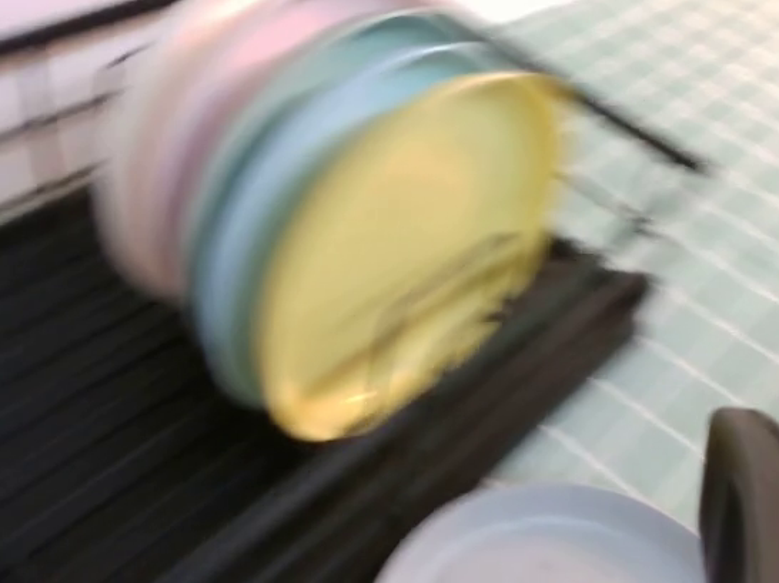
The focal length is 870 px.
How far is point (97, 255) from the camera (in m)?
0.508
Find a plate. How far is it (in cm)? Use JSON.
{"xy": [410, 238], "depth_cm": 39.1}
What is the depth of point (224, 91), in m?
0.363
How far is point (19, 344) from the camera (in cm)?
45.3
